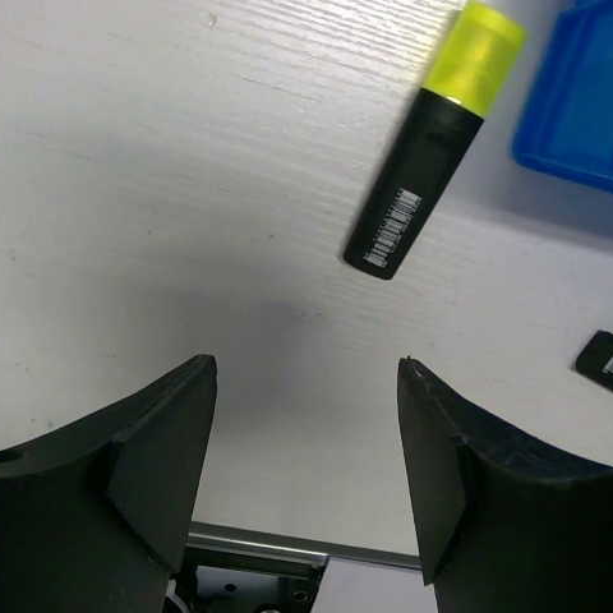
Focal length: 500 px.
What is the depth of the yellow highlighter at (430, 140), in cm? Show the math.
True size ≈ 2.5 cm
Opposite edges: (403, 126), (462, 157)
Size in pixels = sqrt((462 - 403)^2 + (157 - 126)^2) = 67 px
Distance = focal length * true size / size in pixels = 500 * 2.5 / 67 = 18.7 cm
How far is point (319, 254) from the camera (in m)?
0.22
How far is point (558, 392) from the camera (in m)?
0.25
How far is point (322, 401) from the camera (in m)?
0.25
